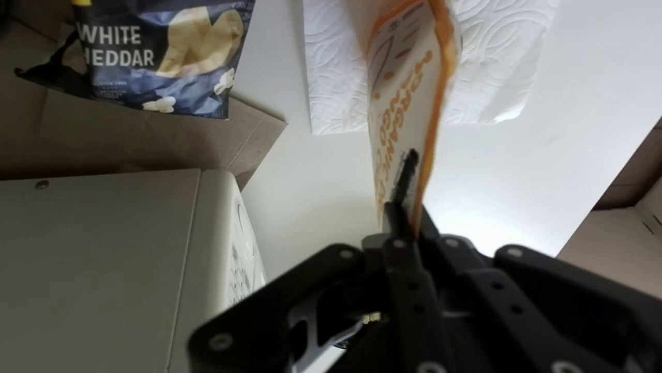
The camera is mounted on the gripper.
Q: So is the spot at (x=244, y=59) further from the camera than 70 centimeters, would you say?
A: no
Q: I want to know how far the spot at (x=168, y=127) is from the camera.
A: 29.7 centimeters
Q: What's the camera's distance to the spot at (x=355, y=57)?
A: 27.3 centimeters
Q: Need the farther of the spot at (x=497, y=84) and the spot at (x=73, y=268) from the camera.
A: the spot at (x=497, y=84)
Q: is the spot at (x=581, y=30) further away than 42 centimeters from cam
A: no
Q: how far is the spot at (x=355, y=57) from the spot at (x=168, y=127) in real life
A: 15.4 centimeters
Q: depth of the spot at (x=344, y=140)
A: 33.3 centimeters
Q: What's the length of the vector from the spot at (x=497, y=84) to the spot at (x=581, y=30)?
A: 6.9 centimeters
